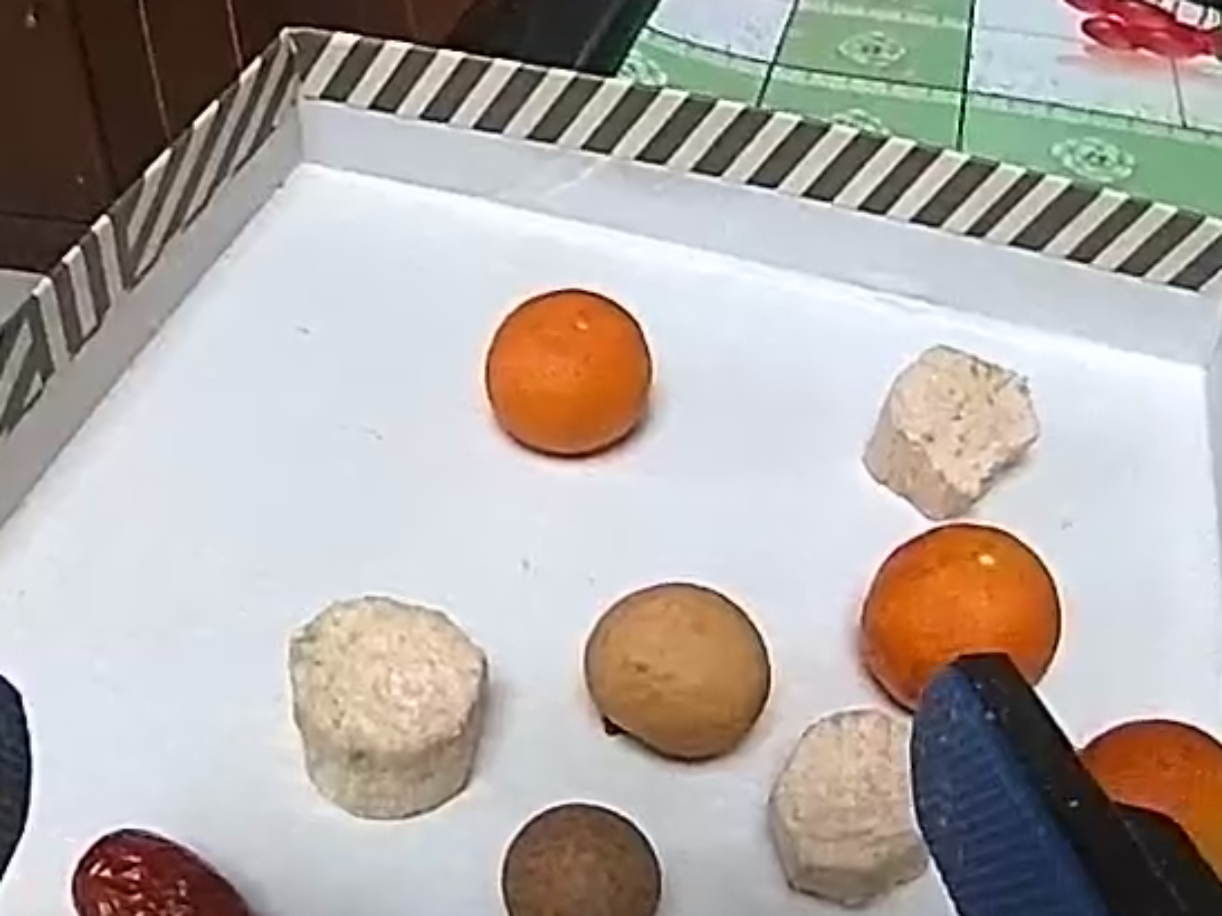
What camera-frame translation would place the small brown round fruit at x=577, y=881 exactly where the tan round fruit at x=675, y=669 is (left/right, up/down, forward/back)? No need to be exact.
Right 2 centimeters / up 2 centimeters / forward 2 centimeters
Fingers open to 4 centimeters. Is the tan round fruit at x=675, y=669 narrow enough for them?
Yep
